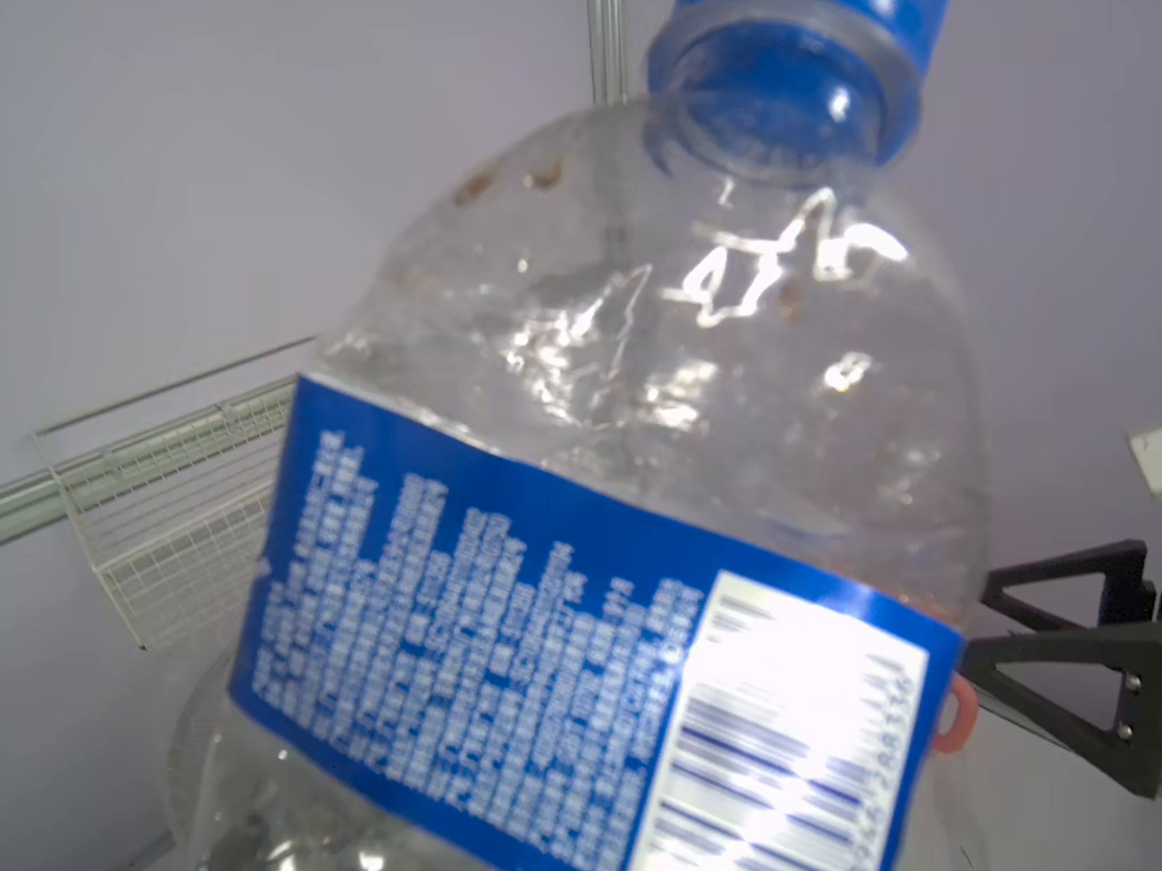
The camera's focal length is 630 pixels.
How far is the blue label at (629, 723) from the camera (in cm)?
6.8
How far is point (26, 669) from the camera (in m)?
0.565
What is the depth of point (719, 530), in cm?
6.7
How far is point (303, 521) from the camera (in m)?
0.072
